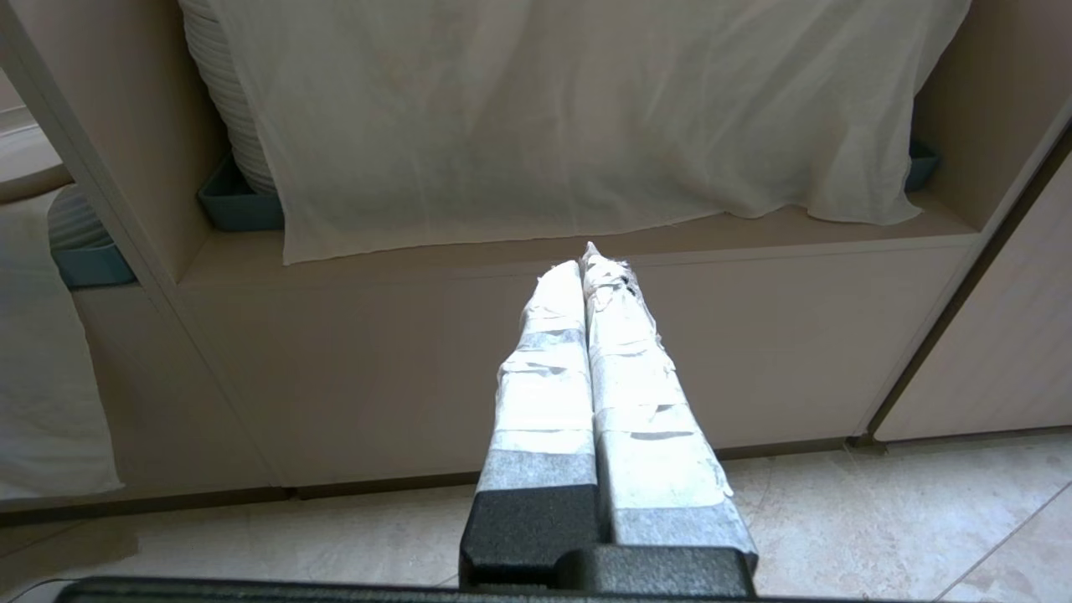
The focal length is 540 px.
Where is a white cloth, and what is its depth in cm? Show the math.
Location: (474, 120)
Endpoints: (259, 131), (909, 131)
Size in the image = 909 − 259 = 650 px
Physical size ≈ 64.4 cm
Distance from the camera = focal length × physical size ÷ size in the image = 540 × 64.4 ÷ 650 = 53.5 cm
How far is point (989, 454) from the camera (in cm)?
82.5
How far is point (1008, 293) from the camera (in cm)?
61.1
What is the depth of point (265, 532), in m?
0.76
